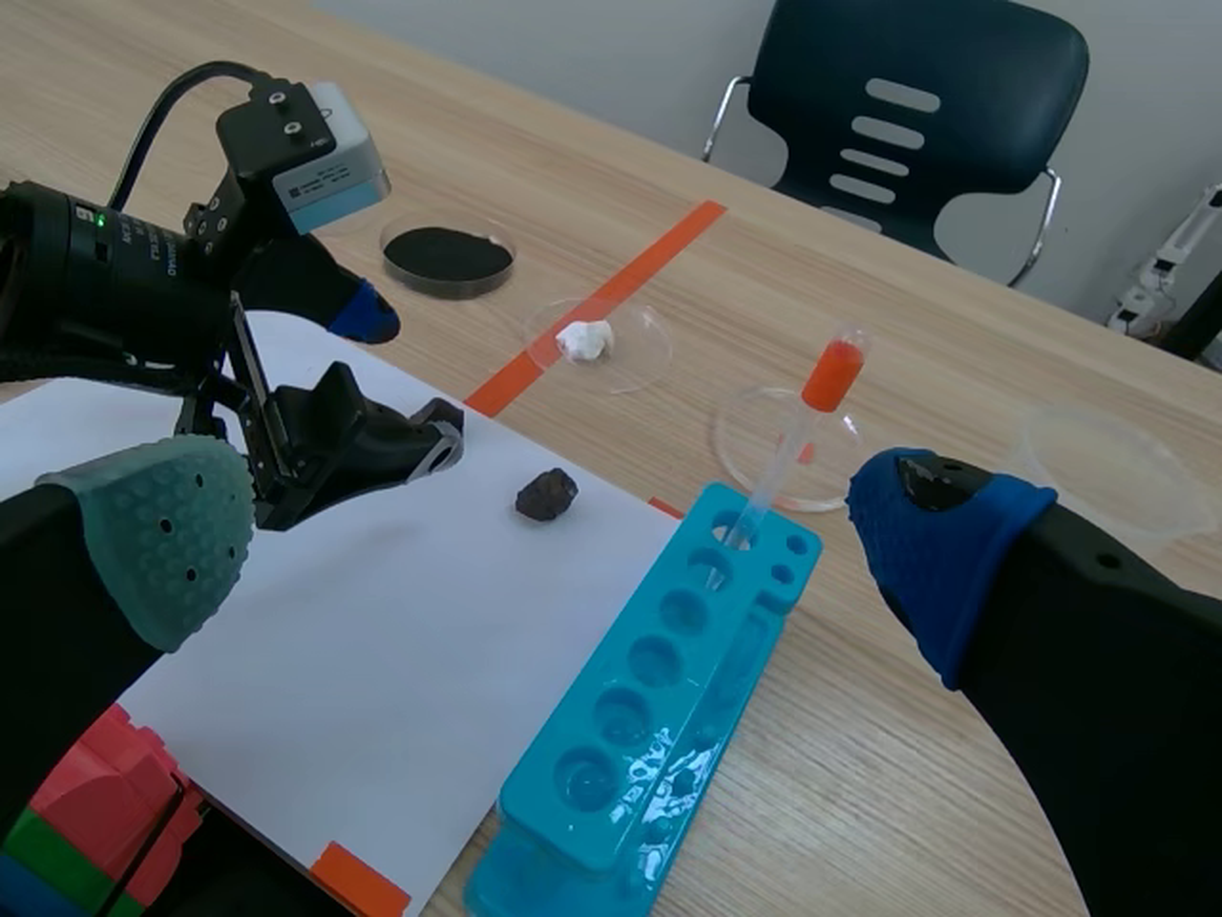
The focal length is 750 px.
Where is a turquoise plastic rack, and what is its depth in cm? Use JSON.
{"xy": [640, 820], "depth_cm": 21.1}
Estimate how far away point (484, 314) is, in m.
0.463
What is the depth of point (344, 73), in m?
0.664
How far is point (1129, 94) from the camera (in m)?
1.452
